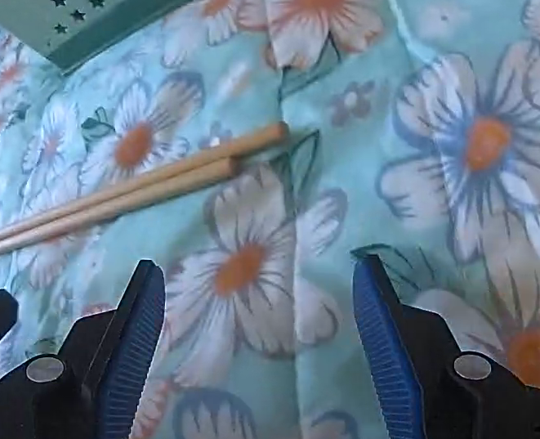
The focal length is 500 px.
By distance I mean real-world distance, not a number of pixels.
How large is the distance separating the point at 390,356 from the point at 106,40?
262 millimetres

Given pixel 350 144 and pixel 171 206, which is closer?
pixel 350 144

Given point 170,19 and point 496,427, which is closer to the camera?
point 496,427

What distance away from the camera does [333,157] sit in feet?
0.513

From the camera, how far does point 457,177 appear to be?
0.435 feet

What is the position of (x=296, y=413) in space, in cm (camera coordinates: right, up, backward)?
(0.7, -5.2, -12.7)

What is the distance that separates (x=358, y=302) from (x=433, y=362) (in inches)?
1.37

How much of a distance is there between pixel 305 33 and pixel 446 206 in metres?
0.090

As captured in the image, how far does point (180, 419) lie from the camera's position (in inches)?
5.49

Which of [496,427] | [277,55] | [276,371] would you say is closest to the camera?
[496,427]

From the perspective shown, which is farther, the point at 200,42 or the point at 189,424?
the point at 200,42

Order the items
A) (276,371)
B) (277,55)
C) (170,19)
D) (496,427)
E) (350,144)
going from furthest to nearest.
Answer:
(170,19) → (277,55) → (350,144) → (276,371) → (496,427)

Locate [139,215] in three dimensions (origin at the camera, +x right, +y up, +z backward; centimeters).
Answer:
(-5.1, 0.1, -19.2)

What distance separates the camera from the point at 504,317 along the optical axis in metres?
0.115

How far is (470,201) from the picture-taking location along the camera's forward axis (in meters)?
0.128

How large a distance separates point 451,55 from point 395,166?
0.139ft

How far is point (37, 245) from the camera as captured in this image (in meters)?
0.227

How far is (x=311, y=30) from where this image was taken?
18.0cm

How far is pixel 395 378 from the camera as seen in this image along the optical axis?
0.282 ft

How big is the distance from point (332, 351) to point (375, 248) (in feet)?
0.099

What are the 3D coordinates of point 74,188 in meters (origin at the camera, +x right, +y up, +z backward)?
(-0.092, 0.013, -0.225)

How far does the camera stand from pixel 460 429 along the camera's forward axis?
0.071 m

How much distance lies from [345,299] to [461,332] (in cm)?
3.3
